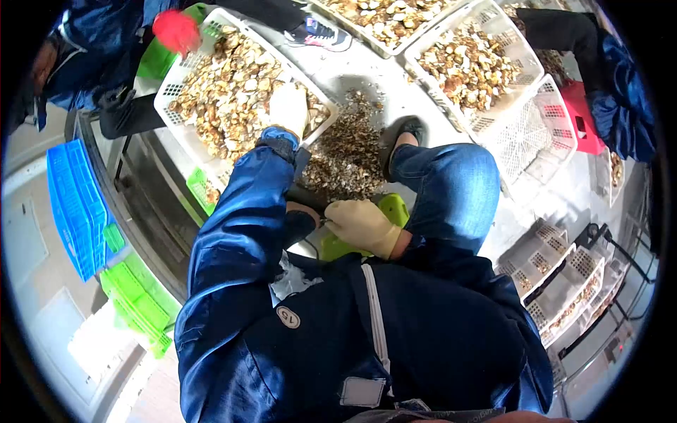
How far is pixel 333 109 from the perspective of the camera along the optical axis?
412mm

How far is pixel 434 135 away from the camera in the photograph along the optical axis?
0.674 metres

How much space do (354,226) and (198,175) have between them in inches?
32.07

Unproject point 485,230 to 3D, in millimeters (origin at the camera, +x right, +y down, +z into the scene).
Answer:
(254, 44, 294)

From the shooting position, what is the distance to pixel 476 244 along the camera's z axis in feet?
1.024

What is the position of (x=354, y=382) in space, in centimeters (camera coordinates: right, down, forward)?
(1.5, 12.5, 11.3)

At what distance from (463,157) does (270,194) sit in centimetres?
29.8

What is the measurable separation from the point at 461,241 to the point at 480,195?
0.087 m

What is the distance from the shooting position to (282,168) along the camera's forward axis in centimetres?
34.7

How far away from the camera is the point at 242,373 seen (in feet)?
0.432

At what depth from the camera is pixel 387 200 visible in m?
0.767

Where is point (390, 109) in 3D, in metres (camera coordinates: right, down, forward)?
(0.200, -0.327, 0.682)

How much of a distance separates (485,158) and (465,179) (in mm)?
49

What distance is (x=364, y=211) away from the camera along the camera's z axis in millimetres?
360

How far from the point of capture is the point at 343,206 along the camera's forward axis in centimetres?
37.2

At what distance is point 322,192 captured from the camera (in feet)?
2.711
